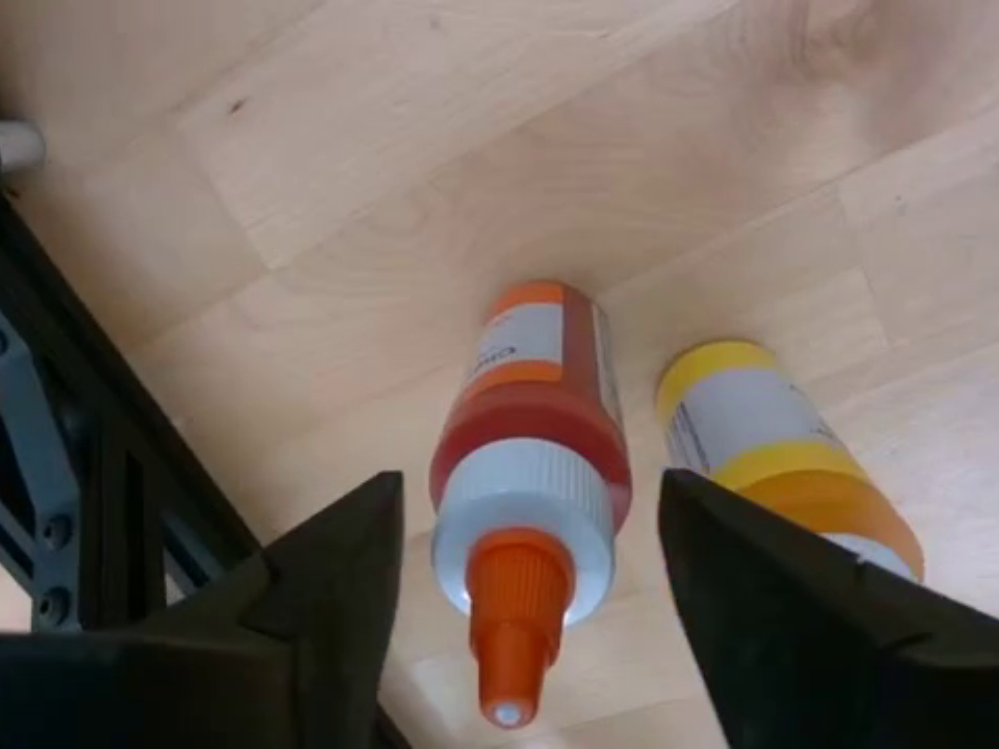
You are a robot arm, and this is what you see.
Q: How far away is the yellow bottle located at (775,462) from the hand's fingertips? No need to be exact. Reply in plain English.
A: Measured from the fingertips, the yellow bottle located at (775,462) is 0.05 meters away.
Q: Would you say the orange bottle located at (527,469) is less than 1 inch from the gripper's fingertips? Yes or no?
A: yes
